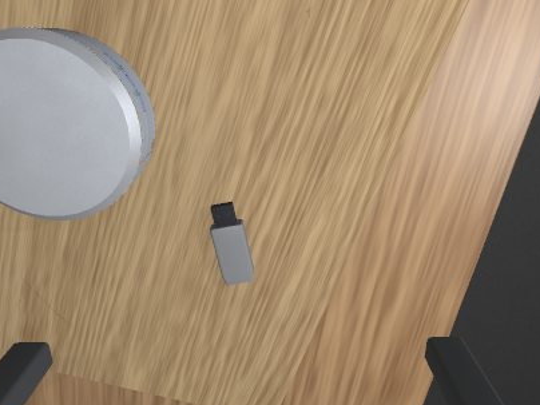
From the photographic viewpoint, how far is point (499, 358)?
4.659 ft

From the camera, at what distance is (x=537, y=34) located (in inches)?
8.10

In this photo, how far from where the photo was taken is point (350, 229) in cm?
24.1

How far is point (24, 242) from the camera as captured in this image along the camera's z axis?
24.0 centimetres

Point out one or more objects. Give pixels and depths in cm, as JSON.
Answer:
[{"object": "plug", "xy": [231, 245], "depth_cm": 23.4}, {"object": "can", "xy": [47, 120], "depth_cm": 18.1}]

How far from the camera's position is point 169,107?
21.4 centimetres

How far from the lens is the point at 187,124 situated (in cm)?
21.7

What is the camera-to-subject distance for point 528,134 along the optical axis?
1131 millimetres

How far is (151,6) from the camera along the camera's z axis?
0.20m
